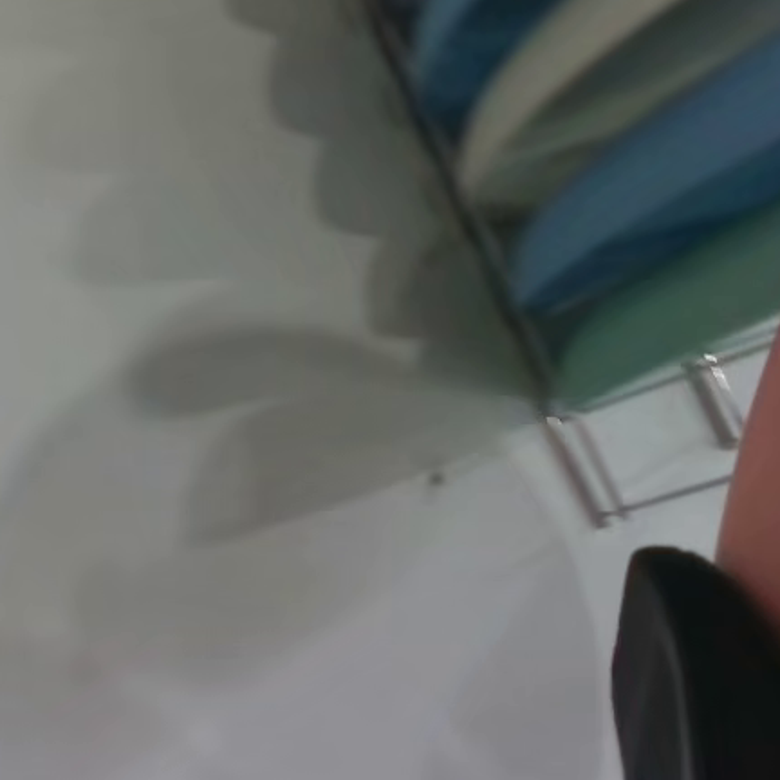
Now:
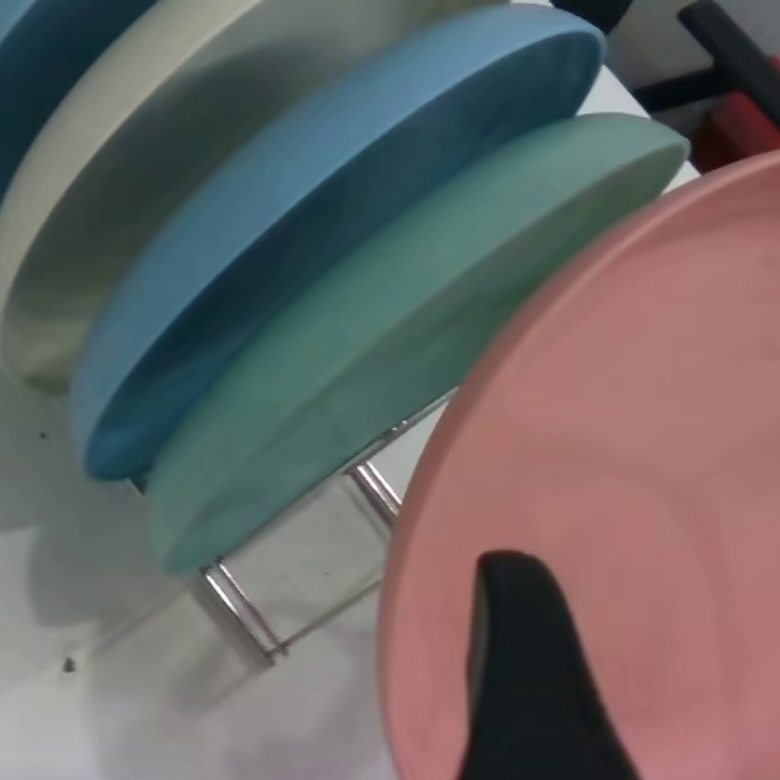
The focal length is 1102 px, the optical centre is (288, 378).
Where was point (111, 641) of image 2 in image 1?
[471, 465]
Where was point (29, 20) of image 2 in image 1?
out of view
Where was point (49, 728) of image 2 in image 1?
[415, 532]
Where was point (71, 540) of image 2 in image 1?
[448, 360]
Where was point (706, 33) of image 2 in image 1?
out of view
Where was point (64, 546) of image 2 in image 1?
[441, 364]
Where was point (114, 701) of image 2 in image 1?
[470, 522]
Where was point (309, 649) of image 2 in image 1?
[635, 520]
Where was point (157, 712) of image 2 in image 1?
[504, 543]
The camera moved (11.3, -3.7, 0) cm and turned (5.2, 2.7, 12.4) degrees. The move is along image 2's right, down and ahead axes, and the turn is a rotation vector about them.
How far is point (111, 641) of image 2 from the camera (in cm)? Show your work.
Match in image 1: (471, 465)
Lens distortion: small
Corrected for the turn = (471, 465) rotated by (-5.2, -2.7, -12.4) degrees = (445, 529)
Parallax in x = 445 - 111 = 334 px
Pixels from centre = 445 - 288 = 157 px
Depth = (focal length × move right - pixels from centre × move ahead) / parallax = (1102 × 11.3 - 157 × 0) / 334 = (12452.6 - 0) / 334 = 12452.6 / 334 = 37.3 cm
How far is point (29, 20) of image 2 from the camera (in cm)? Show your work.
Match in image 1: out of view, so can't triangulate
Depth ≈ 26.4 cm
